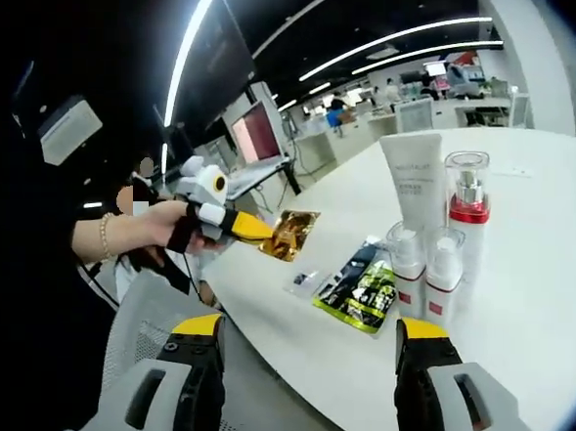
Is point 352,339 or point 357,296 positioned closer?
point 352,339

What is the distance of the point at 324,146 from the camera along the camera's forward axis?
352.9 cm

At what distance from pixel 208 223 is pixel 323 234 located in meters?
0.26

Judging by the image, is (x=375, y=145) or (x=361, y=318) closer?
(x=361, y=318)

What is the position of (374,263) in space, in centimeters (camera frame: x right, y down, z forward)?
(13.1, 7.3, 29.0)

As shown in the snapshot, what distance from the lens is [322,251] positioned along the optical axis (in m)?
0.39

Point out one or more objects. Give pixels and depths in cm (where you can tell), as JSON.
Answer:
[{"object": "green-black sachet", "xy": [355, 293], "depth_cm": 25.9}, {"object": "round white table", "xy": [555, 303]}, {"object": "white tube", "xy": [416, 181], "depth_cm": 14.9}, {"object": "red-collared pump bottle", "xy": [466, 215], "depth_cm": 11.5}]

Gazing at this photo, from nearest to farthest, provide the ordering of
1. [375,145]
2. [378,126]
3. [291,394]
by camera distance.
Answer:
[291,394] → [375,145] → [378,126]

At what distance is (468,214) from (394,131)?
102.06 inches

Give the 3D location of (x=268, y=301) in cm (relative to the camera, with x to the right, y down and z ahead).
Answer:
(-3.5, 14.6, 33.1)

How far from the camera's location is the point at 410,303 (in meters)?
0.16

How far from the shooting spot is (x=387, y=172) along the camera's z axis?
1.926 ft

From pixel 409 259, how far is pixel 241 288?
34.2 cm

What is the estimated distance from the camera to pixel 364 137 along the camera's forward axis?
2507 millimetres

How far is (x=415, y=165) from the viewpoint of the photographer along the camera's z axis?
0.14 metres

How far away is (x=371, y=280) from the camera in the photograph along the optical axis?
0.871 feet

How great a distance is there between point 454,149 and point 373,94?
4.87 m

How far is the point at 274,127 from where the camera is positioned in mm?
683
